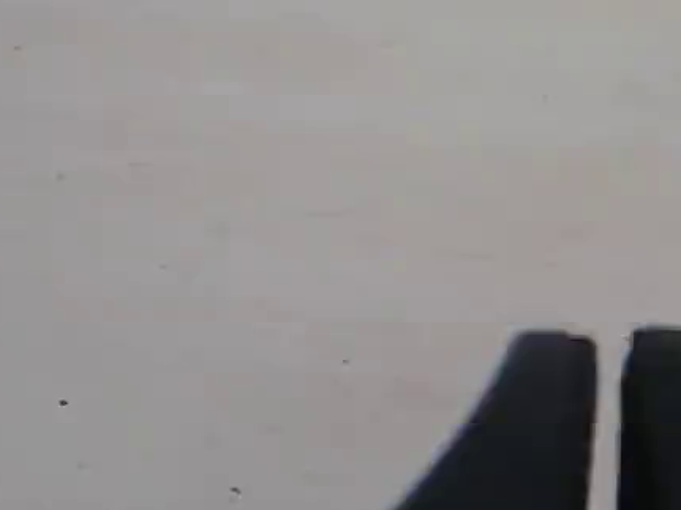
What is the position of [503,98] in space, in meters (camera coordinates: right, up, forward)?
(0.052, 0.050, 0.453)

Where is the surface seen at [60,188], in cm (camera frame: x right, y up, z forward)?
(-7.7, 1.9, 41.8)

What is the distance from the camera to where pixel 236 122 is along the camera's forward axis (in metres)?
0.444

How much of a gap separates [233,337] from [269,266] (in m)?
0.029

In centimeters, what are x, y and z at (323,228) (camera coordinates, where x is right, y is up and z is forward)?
(-0.5, 0.8, 40.4)

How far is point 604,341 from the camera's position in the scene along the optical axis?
1.203ft

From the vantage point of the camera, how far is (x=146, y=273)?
1.282 feet

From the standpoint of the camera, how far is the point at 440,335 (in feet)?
1.212

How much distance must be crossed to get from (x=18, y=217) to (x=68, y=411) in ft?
0.254

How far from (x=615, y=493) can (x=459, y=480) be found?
0.079ft

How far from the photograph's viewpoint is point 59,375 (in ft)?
1.190

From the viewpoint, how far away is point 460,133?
44.0 centimetres

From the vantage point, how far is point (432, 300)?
1.247ft

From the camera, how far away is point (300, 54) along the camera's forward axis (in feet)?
1.558

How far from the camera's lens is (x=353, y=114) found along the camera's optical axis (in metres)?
0.448
